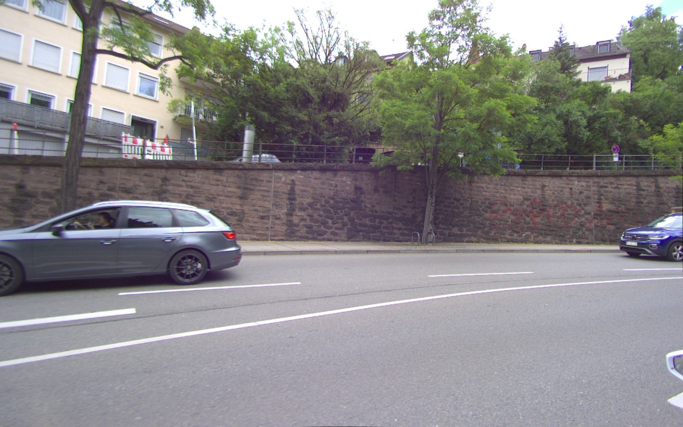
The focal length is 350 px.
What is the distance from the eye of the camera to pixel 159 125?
24.7 meters

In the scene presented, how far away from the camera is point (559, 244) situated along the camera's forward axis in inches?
591

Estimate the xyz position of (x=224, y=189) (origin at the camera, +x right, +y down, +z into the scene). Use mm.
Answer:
(-4910, -1057, 14336)

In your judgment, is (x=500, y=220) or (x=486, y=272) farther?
(x=500, y=220)

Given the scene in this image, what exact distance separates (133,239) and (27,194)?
28.7 feet

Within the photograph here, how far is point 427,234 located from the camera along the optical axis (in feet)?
55.4

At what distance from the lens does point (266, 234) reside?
48.6 ft

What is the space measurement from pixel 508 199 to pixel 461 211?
2726 mm

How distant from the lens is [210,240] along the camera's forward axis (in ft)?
21.3

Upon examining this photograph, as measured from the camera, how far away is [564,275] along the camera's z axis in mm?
8296

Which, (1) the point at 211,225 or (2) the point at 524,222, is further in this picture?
(2) the point at 524,222

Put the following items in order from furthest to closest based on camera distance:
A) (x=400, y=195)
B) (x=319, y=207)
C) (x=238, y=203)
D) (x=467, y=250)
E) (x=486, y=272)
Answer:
(x=400, y=195)
(x=319, y=207)
(x=238, y=203)
(x=467, y=250)
(x=486, y=272)

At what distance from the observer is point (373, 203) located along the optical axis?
657 inches

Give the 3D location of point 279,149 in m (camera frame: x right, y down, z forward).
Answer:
(-4.60, -4.50, 24.76)

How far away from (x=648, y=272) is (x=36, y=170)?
59.7 feet

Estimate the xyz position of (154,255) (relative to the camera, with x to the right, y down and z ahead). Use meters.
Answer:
(-3.29, 0.65, 6.06)

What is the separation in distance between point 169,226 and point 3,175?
9.21 m

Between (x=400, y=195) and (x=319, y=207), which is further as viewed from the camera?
(x=400, y=195)

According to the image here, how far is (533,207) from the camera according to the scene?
720 inches

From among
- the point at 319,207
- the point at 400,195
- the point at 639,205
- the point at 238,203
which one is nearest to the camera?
the point at 238,203

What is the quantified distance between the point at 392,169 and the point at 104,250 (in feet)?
43.9

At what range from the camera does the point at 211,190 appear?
46.3ft

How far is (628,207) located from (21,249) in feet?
78.5
